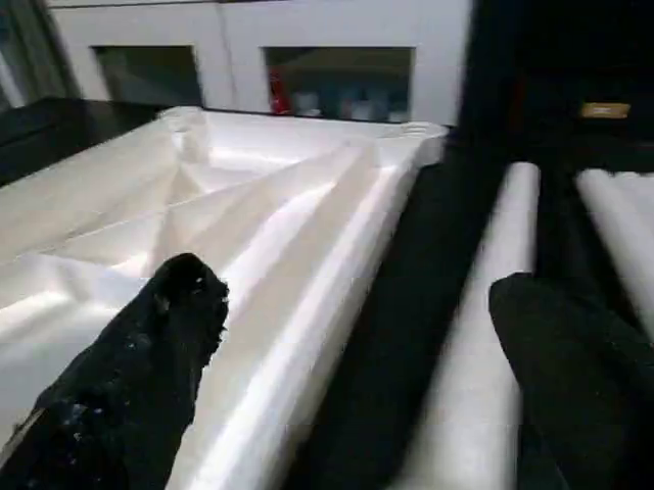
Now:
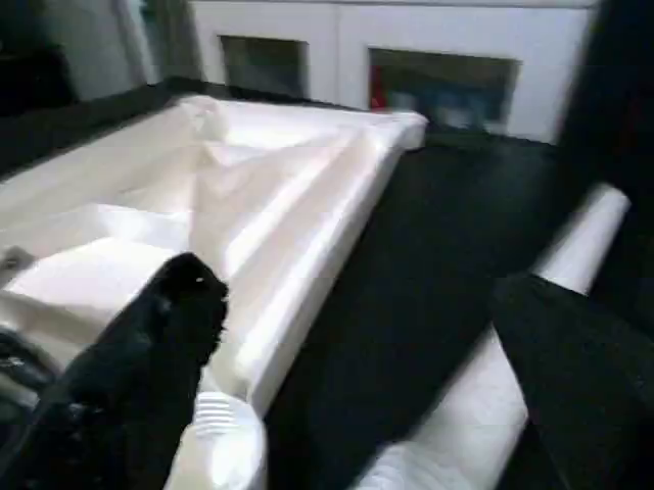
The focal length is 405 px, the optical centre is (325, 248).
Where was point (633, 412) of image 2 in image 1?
on the gripper
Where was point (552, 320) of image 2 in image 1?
on the gripper
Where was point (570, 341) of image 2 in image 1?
on the gripper
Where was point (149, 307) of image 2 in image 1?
on the gripper
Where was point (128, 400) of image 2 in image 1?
on the gripper
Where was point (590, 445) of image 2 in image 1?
on the gripper
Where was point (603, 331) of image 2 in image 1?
on the gripper
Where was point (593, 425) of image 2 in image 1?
on the gripper
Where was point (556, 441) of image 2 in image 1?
on the gripper
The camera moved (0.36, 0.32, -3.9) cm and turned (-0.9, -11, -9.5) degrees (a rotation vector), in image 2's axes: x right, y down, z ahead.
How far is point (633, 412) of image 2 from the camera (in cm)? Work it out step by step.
Match in image 1: it moves with the camera, so can't triangulate
Depth by eye ≈ 5.7 cm
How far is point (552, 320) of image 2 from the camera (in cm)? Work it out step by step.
Match in image 1: it moves with the camera, so can't triangulate
Depth by eye ≈ 7.3 cm
